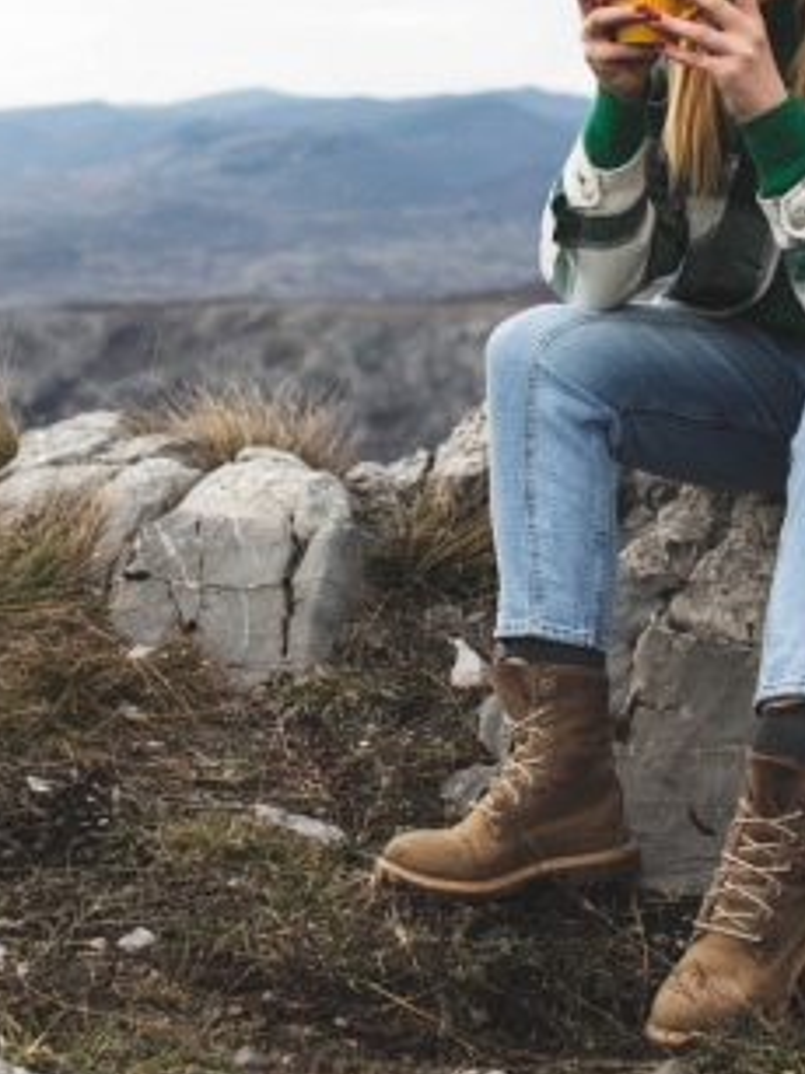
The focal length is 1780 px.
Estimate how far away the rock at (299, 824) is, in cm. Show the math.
Endpoints: (252, 808), (346, 840)
Actual size ≈ 21.0 cm
Size in pixels = √((346 − 252)² + (840 − 808)²) = 99 px
Distance from the camera = focal length × actual size ÷ size in pixels = 1780 × 21.0 ÷ 99 = 377.6 cm
